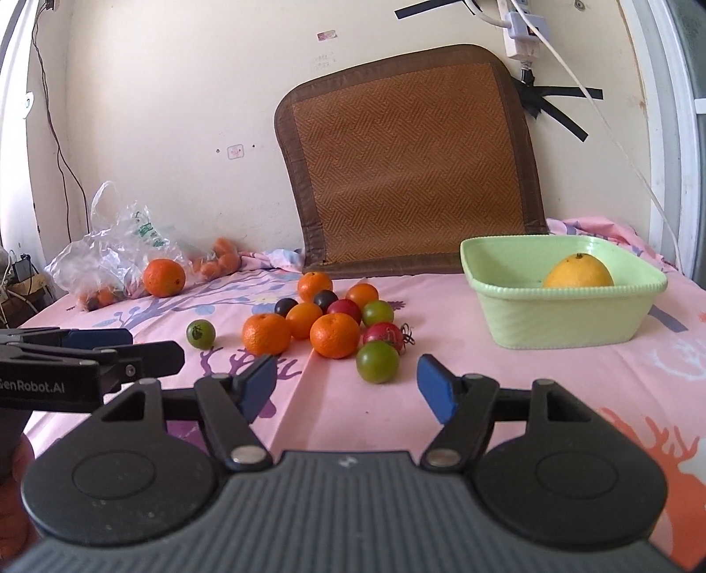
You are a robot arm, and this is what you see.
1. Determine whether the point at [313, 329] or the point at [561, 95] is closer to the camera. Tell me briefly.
The point at [313, 329] is closer to the camera.
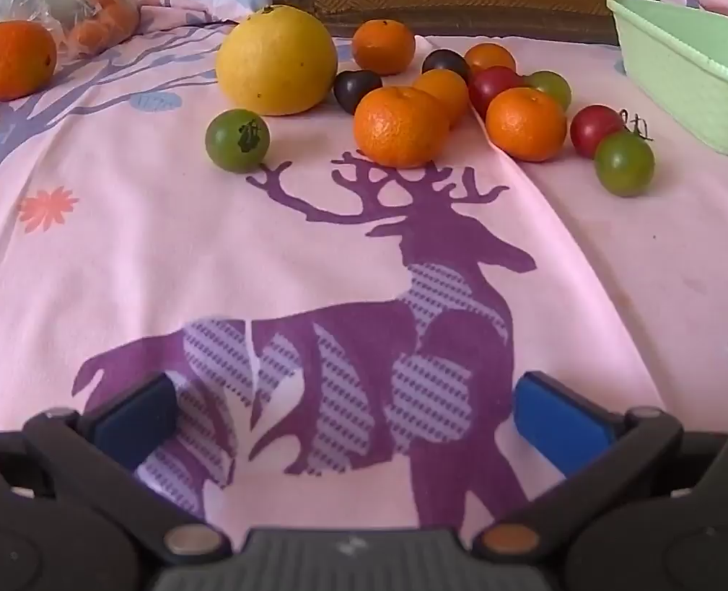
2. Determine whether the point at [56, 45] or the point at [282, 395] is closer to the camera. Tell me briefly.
The point at [282, 395] is closer to the camera.
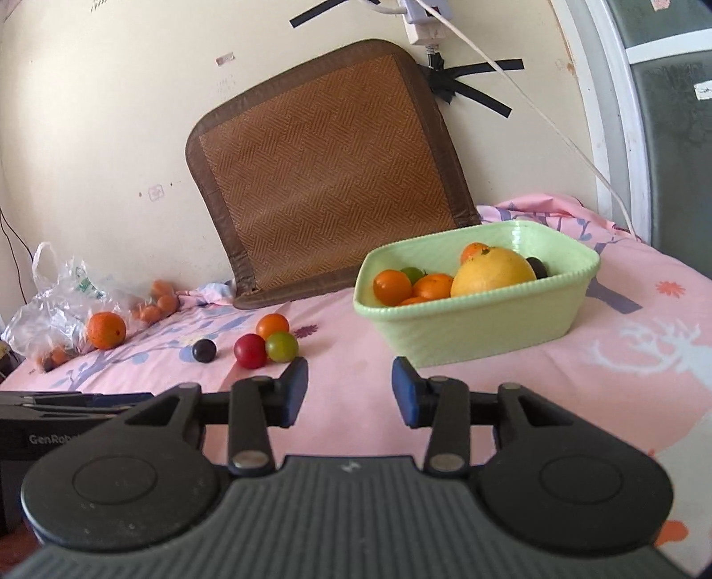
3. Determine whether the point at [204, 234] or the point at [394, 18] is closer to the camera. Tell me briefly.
The point at [394, 18] is closer to the camera.
